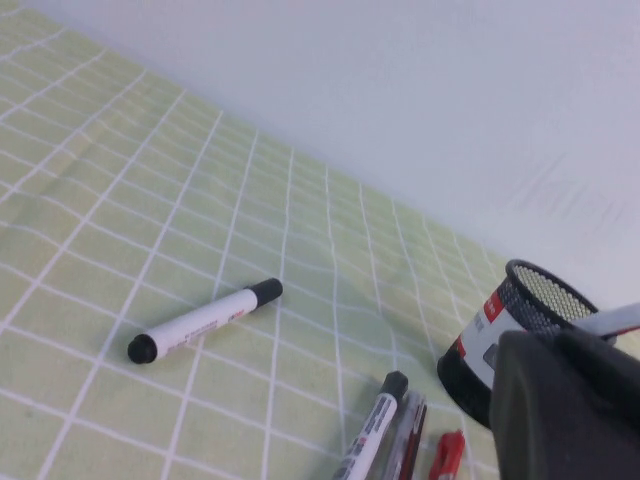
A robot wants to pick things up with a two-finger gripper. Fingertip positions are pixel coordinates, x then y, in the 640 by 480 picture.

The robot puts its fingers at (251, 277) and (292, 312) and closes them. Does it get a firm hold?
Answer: No

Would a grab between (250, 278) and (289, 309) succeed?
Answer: No

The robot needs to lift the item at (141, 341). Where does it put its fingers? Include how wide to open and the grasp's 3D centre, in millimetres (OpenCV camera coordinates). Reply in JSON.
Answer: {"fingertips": [[194, 302], [237, 339]], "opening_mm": 37, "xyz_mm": [-61, 45, 378]}

